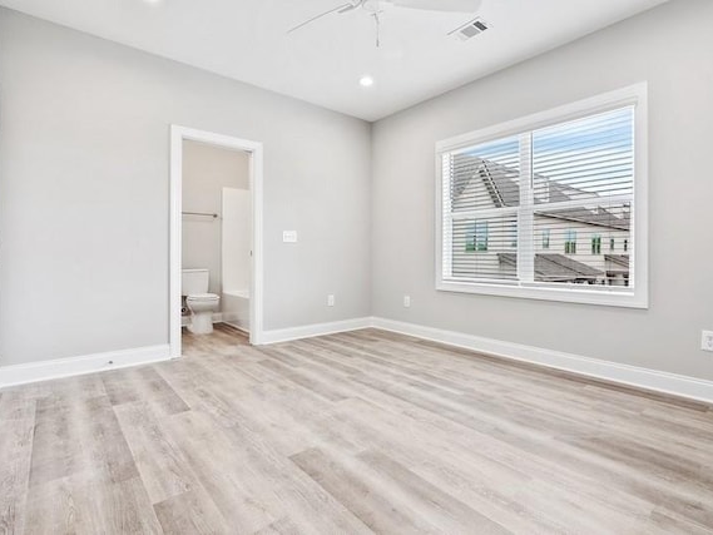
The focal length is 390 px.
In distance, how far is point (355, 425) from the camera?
2.19 m

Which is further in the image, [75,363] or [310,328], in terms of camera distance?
[310,328]

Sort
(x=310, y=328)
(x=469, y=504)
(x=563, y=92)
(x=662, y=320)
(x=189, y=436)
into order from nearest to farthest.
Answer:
(x=469, y=504)
(x=189, y=436)
(x=662, y=320)
(x=563, y=92)
(x=310, y=328)

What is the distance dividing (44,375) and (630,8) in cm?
500

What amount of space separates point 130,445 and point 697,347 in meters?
3.42

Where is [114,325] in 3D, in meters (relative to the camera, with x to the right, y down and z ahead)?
(-2.00, 0.48, 3.35)

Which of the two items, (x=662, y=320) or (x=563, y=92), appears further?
(x=563, y=92)

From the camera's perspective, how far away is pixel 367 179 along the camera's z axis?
5.10 metres

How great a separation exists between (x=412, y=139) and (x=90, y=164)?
3.13 meters

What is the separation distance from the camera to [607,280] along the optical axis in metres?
2.99

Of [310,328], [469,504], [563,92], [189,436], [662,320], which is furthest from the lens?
[310,328]

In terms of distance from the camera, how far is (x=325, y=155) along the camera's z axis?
470cm

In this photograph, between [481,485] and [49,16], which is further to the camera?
[49,16]

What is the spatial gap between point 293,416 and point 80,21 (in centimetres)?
330

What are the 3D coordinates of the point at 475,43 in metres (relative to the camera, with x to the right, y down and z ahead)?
(0.98, -1.83, 3.17)

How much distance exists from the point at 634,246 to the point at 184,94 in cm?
397

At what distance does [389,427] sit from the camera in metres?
2.16

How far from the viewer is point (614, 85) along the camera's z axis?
286 centimetres

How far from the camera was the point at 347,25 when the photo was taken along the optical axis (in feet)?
9.83

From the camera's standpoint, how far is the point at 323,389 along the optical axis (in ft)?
9.19

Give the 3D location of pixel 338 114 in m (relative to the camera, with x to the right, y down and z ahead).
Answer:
(-0.20, -1.86, 4.81)

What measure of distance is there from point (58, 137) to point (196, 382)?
2.15 meters

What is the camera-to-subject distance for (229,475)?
171 centimetres
